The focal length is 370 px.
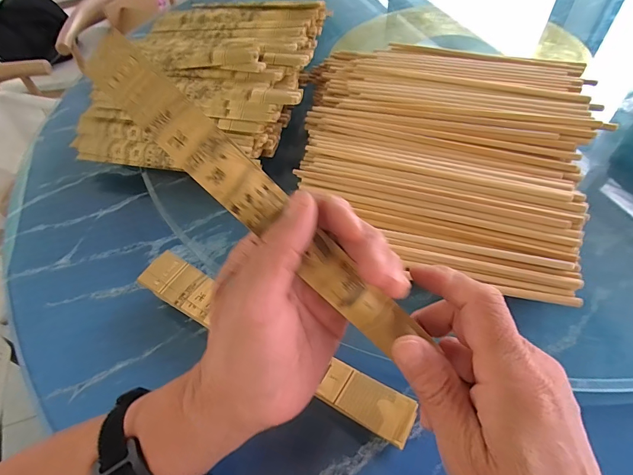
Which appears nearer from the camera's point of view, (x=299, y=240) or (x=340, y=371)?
(x=299, y=240)

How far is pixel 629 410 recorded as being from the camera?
11.91 inches

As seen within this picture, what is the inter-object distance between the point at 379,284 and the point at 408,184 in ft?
0.773

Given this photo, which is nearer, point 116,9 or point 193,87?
point 193,87

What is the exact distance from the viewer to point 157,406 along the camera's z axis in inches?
8.28

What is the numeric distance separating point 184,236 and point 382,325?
28.4cm

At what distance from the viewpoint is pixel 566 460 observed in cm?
17.8

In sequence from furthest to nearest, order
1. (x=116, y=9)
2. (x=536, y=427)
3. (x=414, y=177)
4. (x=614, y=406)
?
(x=116, y=9) > (x=414, y=177) > (x=614, y=406) > (x=536, y=427)

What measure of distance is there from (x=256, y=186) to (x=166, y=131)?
59 mm

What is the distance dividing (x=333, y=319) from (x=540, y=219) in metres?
0.237

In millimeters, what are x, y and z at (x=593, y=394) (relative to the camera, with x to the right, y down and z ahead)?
(208, 118, 305)

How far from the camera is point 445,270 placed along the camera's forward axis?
0.728 feet

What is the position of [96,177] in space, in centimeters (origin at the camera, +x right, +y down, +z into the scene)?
(-33.3, -9.1, 53.5)

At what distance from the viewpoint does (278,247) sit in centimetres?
19.3

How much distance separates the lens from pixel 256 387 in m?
0.187

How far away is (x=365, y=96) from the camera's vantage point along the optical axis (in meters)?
0.468

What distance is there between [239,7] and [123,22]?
0.649 meters

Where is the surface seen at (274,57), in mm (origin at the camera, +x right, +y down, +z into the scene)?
(-57, -240, 495)

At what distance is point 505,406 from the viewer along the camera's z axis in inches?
7.00

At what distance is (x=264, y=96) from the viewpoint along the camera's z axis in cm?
45.2

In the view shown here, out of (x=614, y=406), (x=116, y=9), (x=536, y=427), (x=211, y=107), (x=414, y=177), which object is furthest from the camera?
(x=116, y=9)

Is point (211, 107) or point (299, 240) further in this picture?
point (211, 107)

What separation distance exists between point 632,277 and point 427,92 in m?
0.279
